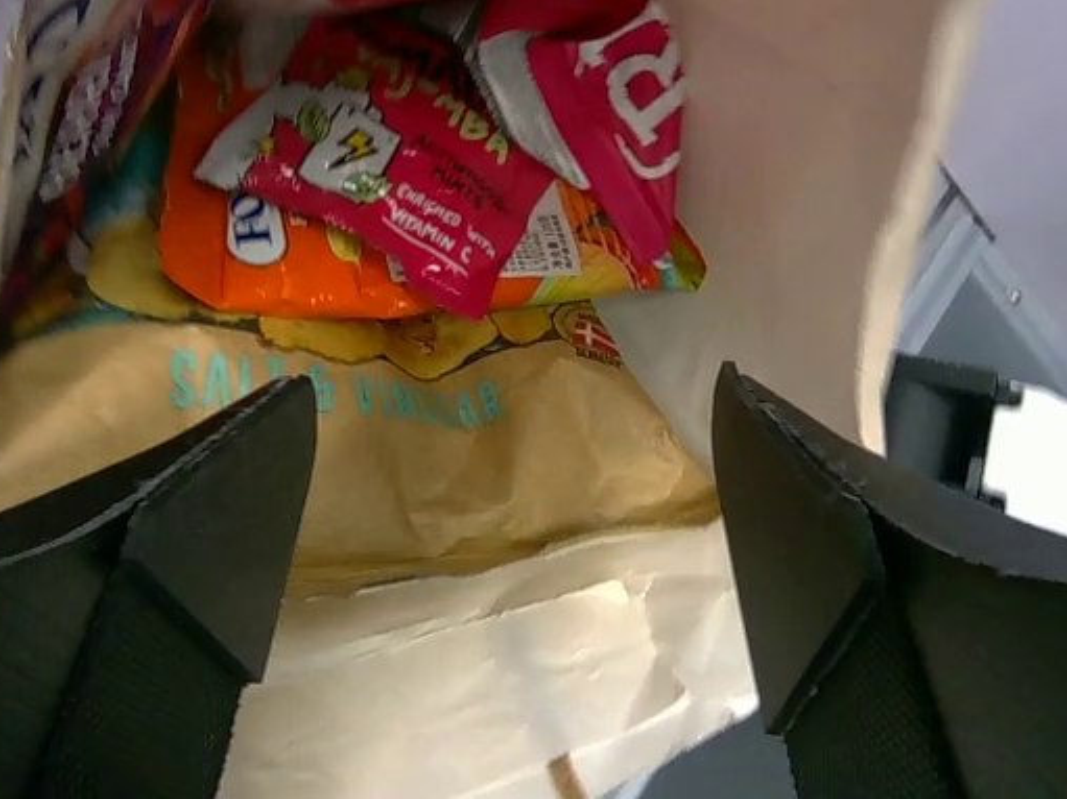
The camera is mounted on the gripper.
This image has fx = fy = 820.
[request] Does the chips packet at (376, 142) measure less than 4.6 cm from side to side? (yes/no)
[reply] no
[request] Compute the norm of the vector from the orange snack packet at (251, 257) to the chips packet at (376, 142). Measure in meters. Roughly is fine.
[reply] around 0.05 m
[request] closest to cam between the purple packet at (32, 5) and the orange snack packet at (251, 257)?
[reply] the purple packet
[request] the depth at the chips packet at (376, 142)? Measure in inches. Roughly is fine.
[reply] around 8 in
